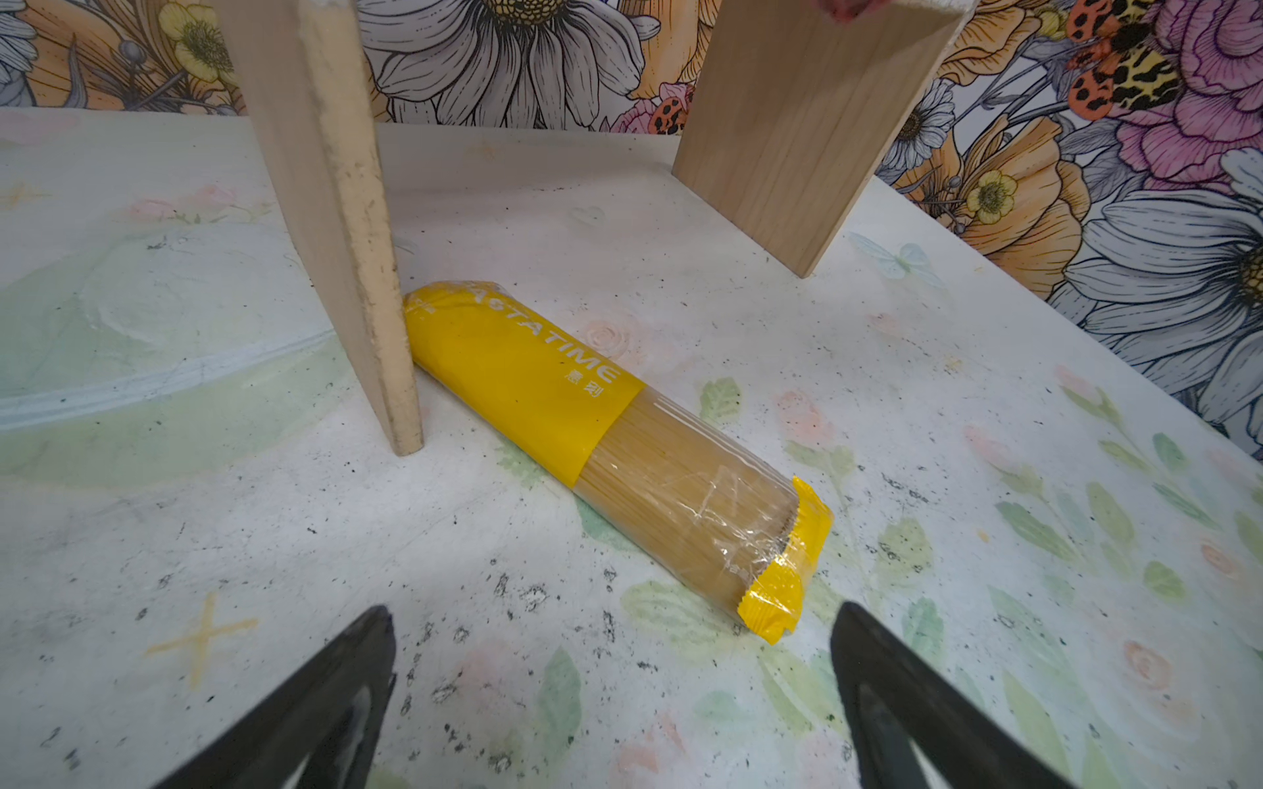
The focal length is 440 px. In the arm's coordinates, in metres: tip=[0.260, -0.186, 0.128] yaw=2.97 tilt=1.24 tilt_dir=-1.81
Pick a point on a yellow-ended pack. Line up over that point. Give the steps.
Yellow-ended pack: pixel (734, 527)
Going straight down, the gripper lands at: (550, 729)
Gap right in the picture ≈ 0.077 m
Gap up in the picture ≈ 0.071 m
Picture right, in the arm's axes = (cos(yaw), sin(yaw)) = (cos(2.97), sin(2.97)) = (-0.985, 0.171)
Picture up, in the arm's axes = (-sin(yaw), cos(yaw)) = (-0.171, -0.985)
Move = gap right · picture right + gap up · picture up = 0.077 · (-0.985, 0.171) + 0.071 · (-0.171, -0.985) = (-0.088, -0.057) m
Target = tip + move = (0.260, -0.186) + (-0.088, -0.057) = (0.172, -0.243) m
Distance to move = √((-0.088)² + (-0.057)²) = 0.105 m
Lined up to begin with (within 0.02 m)? 0.105 ≥ 0.02, so no
